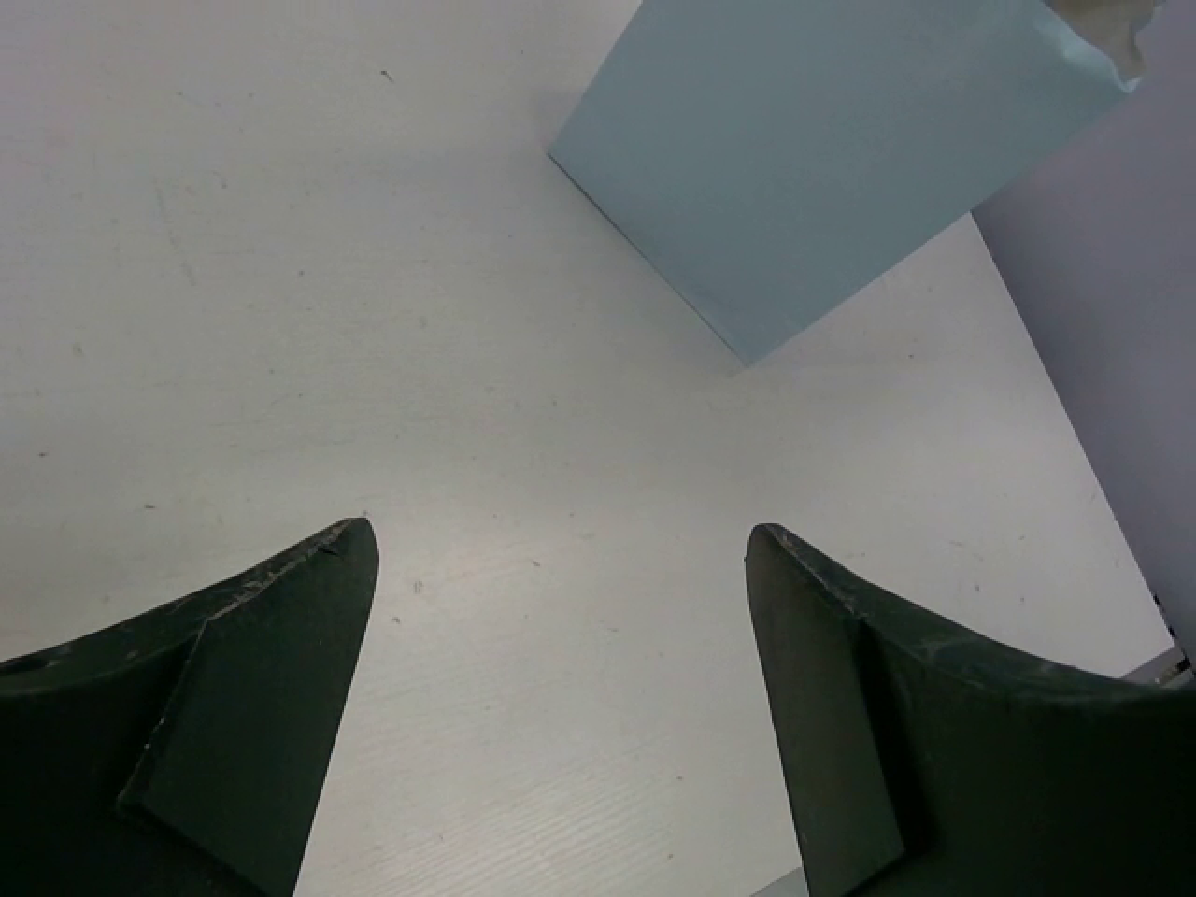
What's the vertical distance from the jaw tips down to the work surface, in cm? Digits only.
23.3
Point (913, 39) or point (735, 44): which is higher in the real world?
point (913, 39)
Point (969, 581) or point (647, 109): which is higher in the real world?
point (647, 109)
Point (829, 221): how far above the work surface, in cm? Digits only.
12.3
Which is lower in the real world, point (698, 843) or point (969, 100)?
point (698, 843)
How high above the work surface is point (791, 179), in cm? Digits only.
12.4
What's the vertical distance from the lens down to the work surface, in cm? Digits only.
36.6
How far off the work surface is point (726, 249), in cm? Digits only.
5.6
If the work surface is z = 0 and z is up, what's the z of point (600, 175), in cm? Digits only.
2.3
